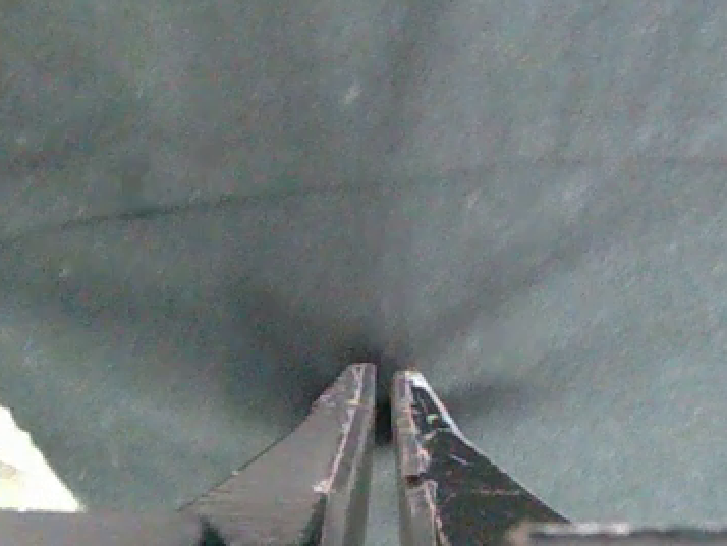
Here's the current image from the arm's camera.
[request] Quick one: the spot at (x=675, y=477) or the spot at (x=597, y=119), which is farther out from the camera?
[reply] the spot at (x=675, y=477)
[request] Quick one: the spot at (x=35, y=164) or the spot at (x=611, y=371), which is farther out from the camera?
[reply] the spot at (x=611, y=371)
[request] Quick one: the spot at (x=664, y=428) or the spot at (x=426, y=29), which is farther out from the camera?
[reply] the spot at (x=664, y=428)
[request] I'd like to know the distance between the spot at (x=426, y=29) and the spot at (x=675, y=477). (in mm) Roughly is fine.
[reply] 108 mm
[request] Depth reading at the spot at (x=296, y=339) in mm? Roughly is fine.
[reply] 149 mm
